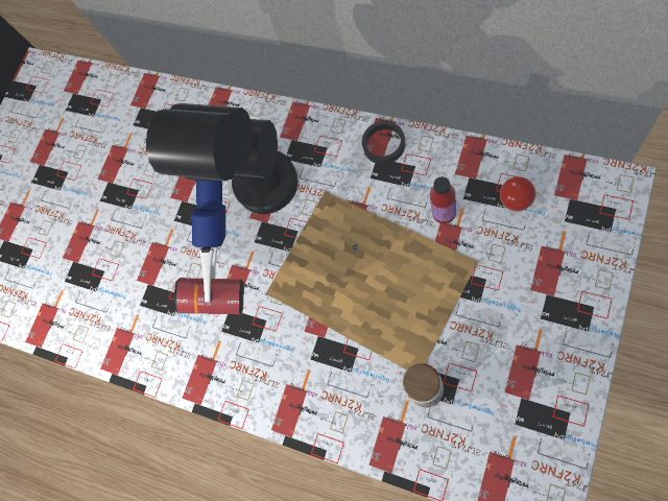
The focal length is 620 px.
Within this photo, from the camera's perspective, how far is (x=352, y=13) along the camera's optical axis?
55.05 inches

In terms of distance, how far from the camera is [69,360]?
4.382 feet

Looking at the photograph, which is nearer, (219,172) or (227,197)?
(219,172)

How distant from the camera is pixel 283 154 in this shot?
134.4 centimetres

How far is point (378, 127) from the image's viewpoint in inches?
52.83

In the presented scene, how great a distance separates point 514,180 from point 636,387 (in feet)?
2.948

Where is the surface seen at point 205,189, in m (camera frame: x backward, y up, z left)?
(-1.078, 0.107, 0.225)

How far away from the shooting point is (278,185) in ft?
4.337

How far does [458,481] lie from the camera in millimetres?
1110

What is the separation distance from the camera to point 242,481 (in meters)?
1.870

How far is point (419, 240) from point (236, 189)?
0.410 m

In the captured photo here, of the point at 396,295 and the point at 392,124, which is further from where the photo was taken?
the point at 392,124

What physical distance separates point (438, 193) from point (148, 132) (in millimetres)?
519

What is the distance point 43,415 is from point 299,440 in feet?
4.181

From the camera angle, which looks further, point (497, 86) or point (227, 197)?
point (497, 86)

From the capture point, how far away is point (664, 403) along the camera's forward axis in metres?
1.707

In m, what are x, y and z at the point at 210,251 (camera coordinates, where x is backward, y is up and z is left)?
(-1.080, -0.001, 0.217)
